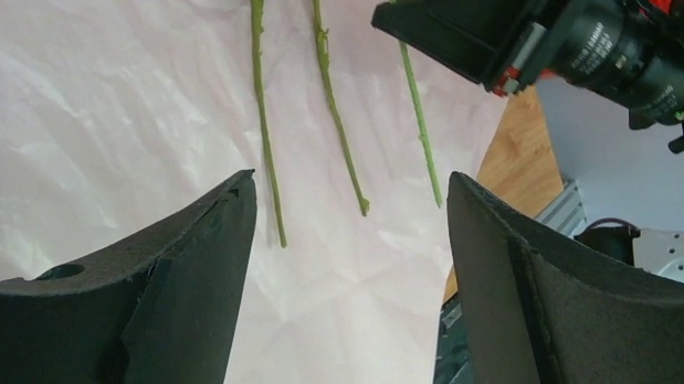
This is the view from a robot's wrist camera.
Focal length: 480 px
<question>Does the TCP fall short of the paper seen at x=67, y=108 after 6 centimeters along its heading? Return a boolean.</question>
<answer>true</answer>
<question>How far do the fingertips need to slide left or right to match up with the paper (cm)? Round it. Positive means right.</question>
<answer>-16</answer>
